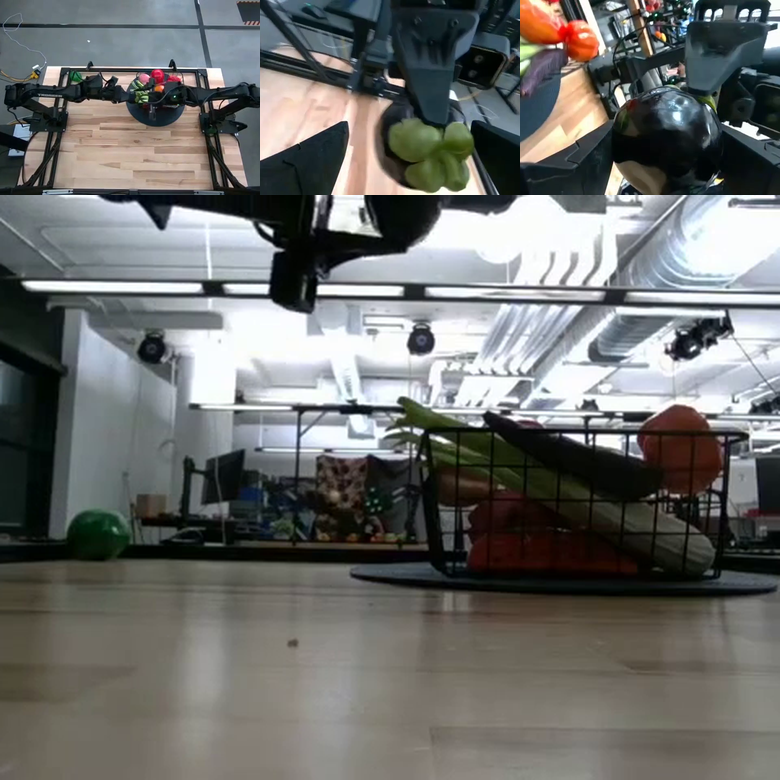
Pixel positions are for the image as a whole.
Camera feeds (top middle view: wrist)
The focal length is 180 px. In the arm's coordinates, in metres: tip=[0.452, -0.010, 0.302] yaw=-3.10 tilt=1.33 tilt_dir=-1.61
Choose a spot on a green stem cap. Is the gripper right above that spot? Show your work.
Green stem cap: at (430, 149)
Going straight down, the gripper lands at: (413, 127)
Offset right in the picture ≈ 0.011 m
Offset up in the picture ≈ -0.011 m
Picture right, in the arm's axes = (cos(yaw), sin(yaw)) = (cos(-3.10), sin(-3.10)) = (-0.999, -0.042)
Picture up, in the arm's axes = (-sin(yaw), cos(yaw)) = (0.042, -0.999)
Move = offset right × picture right + offset up × picture up = 0.011 × (-0.999, -0.042) + (-0.011) × (0.042, -0.999) = (-0.011, 0.011) m
Target = tip + move = (0.452, -0.010) + (-0.011, 0.011) = (0.441, 0.001) m
Distance to move = √((-0.011)² + 0.011²) = 0.016 m
Lined up (within 0.02 m)? 0.016 < 0.02, so yes
